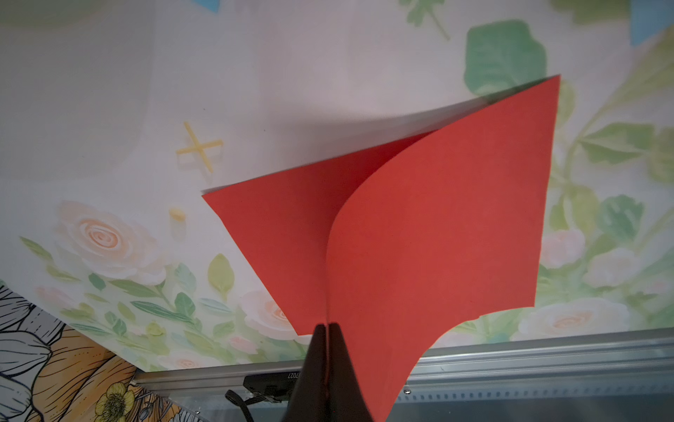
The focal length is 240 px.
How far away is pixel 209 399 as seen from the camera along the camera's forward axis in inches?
15.99

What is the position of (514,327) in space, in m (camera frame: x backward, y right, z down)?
(-0.230, 0.181, 0.113)

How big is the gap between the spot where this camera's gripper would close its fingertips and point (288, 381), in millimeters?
286

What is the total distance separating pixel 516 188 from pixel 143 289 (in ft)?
1.111

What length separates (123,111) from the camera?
141mm

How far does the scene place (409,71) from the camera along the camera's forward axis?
0.386 ft

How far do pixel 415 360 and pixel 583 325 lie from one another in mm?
162

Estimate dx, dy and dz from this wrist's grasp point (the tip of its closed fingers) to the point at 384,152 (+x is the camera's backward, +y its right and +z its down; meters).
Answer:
(-0.046, 0.032, -0.079)

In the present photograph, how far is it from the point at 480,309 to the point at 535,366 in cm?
13.9

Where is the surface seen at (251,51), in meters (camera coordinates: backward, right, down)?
(-0.118, -0.039, -0.072)

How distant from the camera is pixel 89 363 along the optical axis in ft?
1.124

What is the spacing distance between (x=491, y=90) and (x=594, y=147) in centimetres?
7.1

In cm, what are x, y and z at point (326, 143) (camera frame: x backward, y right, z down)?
(-14.2, -0.2, -3.4)

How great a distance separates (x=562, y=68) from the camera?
112 millimetres

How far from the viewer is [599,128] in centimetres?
12.6

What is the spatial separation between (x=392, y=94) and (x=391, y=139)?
0.075ft

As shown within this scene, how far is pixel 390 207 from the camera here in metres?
0.151

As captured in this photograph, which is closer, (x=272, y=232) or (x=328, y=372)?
(x=328, y=372)

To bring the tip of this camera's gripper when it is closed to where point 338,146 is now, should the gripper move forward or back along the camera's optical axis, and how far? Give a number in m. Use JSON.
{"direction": "forward", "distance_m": 0.047}

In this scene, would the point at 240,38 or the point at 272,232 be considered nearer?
the point at 240,38

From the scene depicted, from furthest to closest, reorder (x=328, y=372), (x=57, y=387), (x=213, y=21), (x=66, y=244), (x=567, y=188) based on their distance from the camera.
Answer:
(x=57, y=387) → (x=66, y=244) → (x=567, y=188) → (x=213, y=21) → (x=328, y=372)

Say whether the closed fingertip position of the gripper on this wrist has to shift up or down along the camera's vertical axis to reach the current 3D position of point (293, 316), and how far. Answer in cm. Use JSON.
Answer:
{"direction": "down", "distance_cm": 6.0}

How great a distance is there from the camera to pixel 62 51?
0.126m

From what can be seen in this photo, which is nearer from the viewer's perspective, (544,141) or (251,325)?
(544,141)

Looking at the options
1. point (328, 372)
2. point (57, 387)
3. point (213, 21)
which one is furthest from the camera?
point (57, 387)

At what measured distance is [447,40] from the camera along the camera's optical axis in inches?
4.33

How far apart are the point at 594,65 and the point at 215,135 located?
19.9cm
